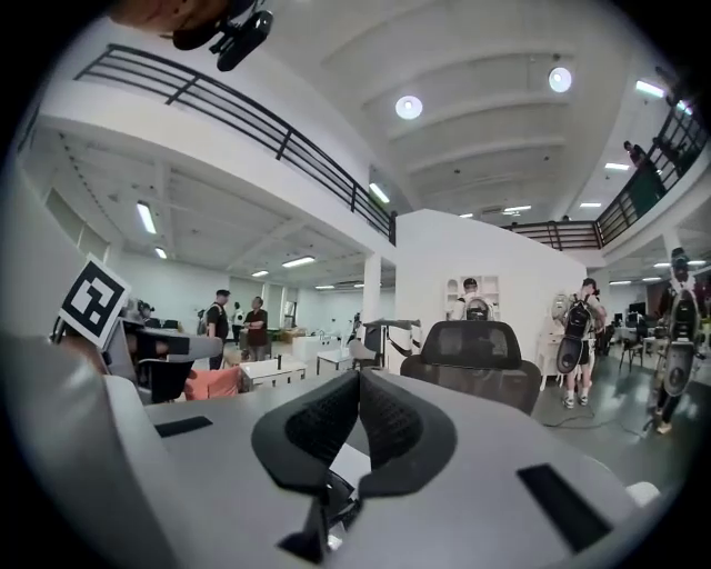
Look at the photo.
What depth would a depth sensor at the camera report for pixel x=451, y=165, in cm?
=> roughly 445 centimetres
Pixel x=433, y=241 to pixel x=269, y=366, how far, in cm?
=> roughly 377 centimetres
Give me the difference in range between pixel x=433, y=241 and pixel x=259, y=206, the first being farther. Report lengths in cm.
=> roughly 131 centimetres
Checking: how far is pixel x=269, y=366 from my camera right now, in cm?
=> roughly 176 centimetres
